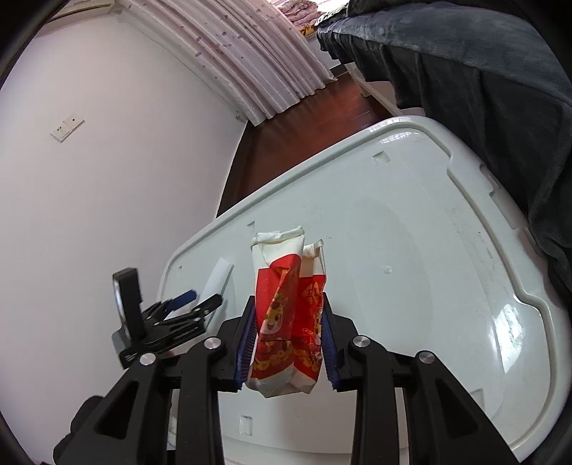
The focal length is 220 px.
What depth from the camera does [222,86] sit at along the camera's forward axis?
4.666 ft

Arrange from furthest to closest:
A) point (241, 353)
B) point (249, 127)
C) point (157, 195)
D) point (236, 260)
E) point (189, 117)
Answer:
point (249, 127) > point (189, 117) > point (157, 195) > point (236, 260) > point (241, 353)

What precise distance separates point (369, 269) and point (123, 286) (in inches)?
10.46

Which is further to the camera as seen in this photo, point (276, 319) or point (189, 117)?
point (189, 117)

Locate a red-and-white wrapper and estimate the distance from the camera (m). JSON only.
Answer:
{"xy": [287, 315], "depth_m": 0.095}

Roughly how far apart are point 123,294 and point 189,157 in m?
1.099

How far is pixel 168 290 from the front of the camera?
45.6 centimetres

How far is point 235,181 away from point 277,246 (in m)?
1.353

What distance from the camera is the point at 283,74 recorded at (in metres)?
1.340

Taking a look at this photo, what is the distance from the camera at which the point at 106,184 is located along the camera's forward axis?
0.611 metres

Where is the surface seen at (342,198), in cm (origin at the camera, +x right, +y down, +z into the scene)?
(6.7, -6.3, 26.7)

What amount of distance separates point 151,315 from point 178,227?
722mm

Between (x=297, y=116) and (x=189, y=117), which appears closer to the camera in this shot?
(x=189, y=117)

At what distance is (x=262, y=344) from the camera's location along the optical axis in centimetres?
9.0

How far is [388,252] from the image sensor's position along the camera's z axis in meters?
0.198

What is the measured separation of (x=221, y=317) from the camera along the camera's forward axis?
0.990ft

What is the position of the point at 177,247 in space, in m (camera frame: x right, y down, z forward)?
(-0.482, -0.005, 0.868)

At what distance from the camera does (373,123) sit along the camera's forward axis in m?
0.899
